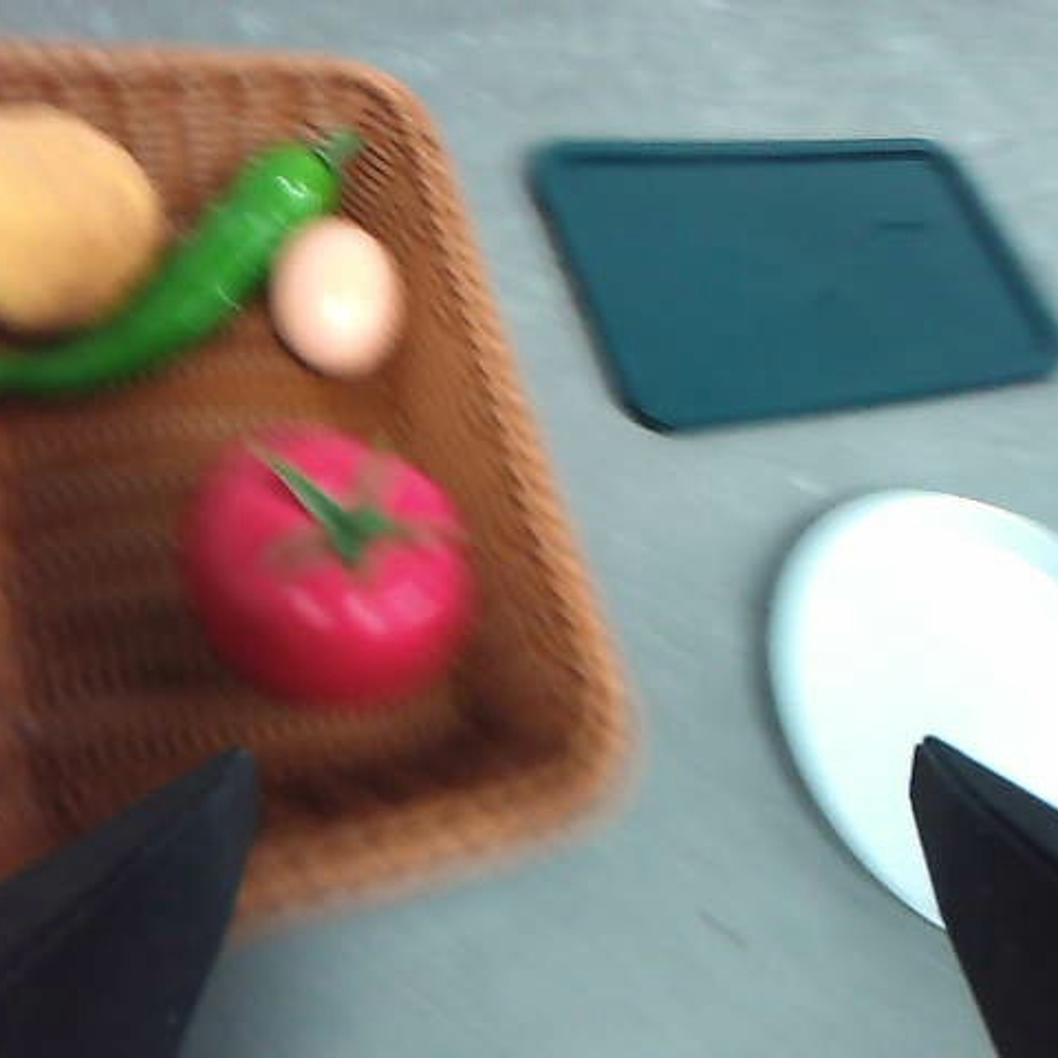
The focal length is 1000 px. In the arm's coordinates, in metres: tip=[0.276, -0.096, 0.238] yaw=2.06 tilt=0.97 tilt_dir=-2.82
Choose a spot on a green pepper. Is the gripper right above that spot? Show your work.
Green pepper: pixel (173, 287)
Where the gripper would land: (419, 1026)
Offset right in the image ≈ -0.111 m
Offset up in the image ≈ 0.225 m
Image right, in the arm's axes = (cos(yaw), sin(yaw)) = (cos(2.06), sin(2.06)) = (-0.470, 0.883)
Image up, in the arm's axes = (-sin(yaw), cos(yaw)) = (-0.883, -0.470)
Move = offset right · image right + offset up · image up = -0.111 · (-0.470, 0.883) + 0.225 · (-0.883, -0.470) = (-0.147, -0.204) m
New position = tip + move = (0.276, -0.096) + (-0.147, -0.204) = (0.129, -0.300) m
Length of the move = √((-0.147)² + (-0.204)²) = 0.251 m
Lined up (within 0.02 m)? 0.251 ≥ 0.02, so no
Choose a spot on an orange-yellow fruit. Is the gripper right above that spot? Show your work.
Orange-yellow fruit: pixel (25, 214)
Where the gripper would land: (419, 1026)
Offset right in the image ≈ -0.144 m
Offset up in the image ≈ 0.202 m
Image right, in the arm's axes = (cos(yaw), sin(yaw)) = (cos(2.06), sin(2.06)) = (-0.470, 0.883)
Image up, in the arm's axes = (-sin(yaw), cos(yaw)) = (-0.883, -0.470)
Move = offset right · image right + offset up · image up = -0.144 · (-0.470, 0.883) + 0.202 · (-0.883, -0.470) = (-0.111, -0.222) m
New position = tip + move = (0.276, -0.096) + (-0.111, -0.222) = (0.165, -0.318) m
Length of the move = √((-0.111)² + (-0.222)²) = 0.248 m
Lined up (within 0.02 m)? 0.248 ≥ 0.02, so no
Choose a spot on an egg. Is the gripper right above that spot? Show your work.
Egg: pixel (336, 294)
Where the gripper would land: (419, 1026)
Offset right in the image ≈ -0.056 m
Offset up in the image ≈ 0.226 m
Image right, in the arm's axes = (cos(yaw), sin(yaw)) = (cos(2.06), sin(2.06)) = (-0.470, 0.883)
Image up, in the arm's axes = (-sin(yaw), cos(yaw)) = (-0.883, -0.470)
Move = offset right · image right + offset up · image up = -0.056 · (-0.470, 0.883) + 0.226 · (-0.883, -0.470) = (-0.173, -0.156) m
New position = tip + move = (0.276, -0.096) + (-0.173, -0.156) = (0.103, -0.252) m
Length of the move = √((-0.173)² + (-0.156)²) = 0.233 m
Lined up (within 0.02 m)? 0.233 ≥ 0.02, so no
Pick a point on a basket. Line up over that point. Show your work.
Basket: pixel (505, 444)
Where the gripper would land: (419, 1026)
Offset right in the image ≈ 0.007 m
Offset up in the image ≈ 0.165 m
Image right, in the arm's axes = (cos(yaw), sin(yaw)) = (cos(2.06), sin(2.06)) = (-0.470, 0.883)
Image up, in the arm's axes = (-sin(yaw), cos(yaw)) = (-0.883, -0.470)
Move = offset right · image right + offset up · image up = 0.007 · (-0.470, 0.883) + 0.165 · (-0.883, -0.470) = (-0.149, -0.071) m
New position = tip + move = (0.276, -0.096) + (-0.149, -0.071) = (0.127, -0.167) m
Length of the move = √((-0.149)² + (-0.071)²) = 0.165 m
Lined up before moving (within 0.02 m)? 0.165 ≥ 0.02, so no
